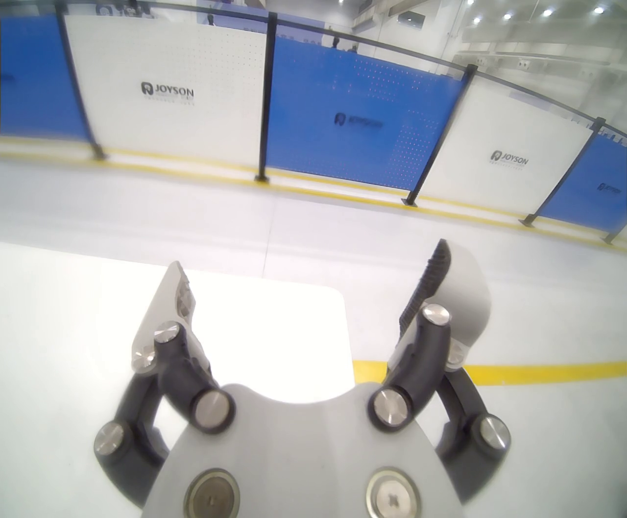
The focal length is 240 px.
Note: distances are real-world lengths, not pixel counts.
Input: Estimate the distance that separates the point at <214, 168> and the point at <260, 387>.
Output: ~213.4 centimetres
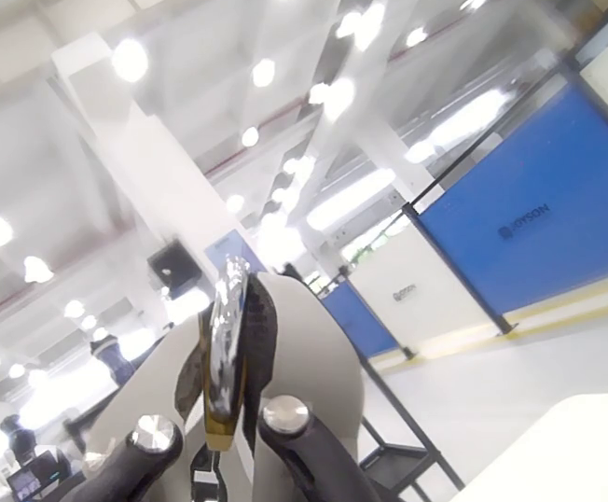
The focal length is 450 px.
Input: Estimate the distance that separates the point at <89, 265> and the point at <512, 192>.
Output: ~391.7 centimetres
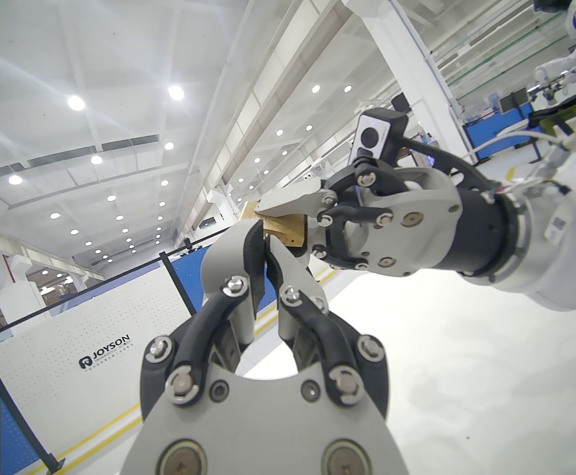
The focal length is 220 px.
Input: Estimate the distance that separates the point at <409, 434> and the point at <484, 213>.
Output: ~27.8 centimetres
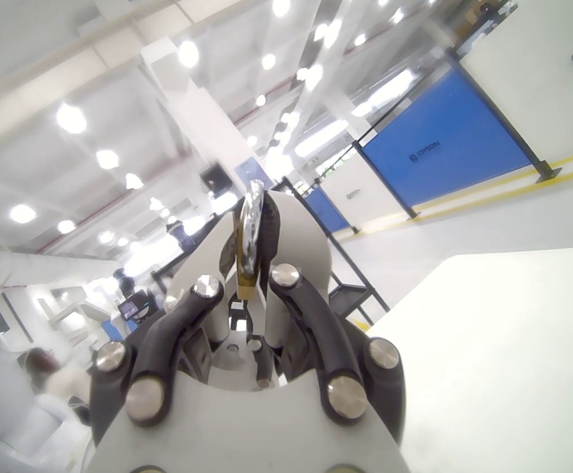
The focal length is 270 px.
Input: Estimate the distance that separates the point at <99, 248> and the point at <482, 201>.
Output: ~619.9 centimetres
